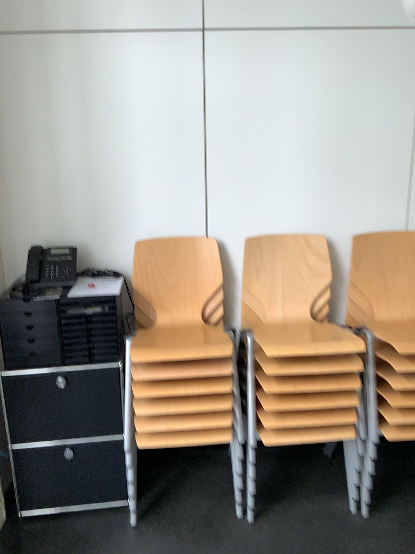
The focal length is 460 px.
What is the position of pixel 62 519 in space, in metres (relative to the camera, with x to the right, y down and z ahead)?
(-0.66, 1.14, 2.12)

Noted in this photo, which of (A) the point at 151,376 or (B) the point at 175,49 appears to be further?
(B) the point at 175,49

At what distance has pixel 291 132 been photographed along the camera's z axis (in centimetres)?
216

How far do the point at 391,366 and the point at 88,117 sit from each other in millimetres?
1755

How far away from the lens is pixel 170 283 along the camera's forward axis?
221cm

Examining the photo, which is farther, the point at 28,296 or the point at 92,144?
the point at 92,144

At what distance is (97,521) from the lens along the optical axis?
2.11 meters

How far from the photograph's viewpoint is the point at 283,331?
2104 millimetres

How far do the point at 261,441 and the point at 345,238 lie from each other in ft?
3.45

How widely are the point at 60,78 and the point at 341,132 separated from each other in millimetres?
1315

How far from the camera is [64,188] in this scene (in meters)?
2.19

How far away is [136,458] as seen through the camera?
244 cm

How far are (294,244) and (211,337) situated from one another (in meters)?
0.61

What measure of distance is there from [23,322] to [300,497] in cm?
153

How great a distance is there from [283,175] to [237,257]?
450 millimetres

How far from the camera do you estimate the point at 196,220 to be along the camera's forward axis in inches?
88.7

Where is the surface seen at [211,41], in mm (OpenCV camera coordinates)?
(23, -1027, 2061)

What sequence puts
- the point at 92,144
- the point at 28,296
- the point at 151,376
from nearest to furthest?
the point at 151,376 < the point at 28,296 < the point at 92,144

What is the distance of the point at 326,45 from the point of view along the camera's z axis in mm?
2080

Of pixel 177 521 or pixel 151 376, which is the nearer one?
pixel 151 376

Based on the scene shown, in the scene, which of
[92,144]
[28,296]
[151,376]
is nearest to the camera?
[151,376]

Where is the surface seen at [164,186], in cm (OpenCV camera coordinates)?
(-20, -41, 220)

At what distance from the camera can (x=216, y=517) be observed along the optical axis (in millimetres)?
2111
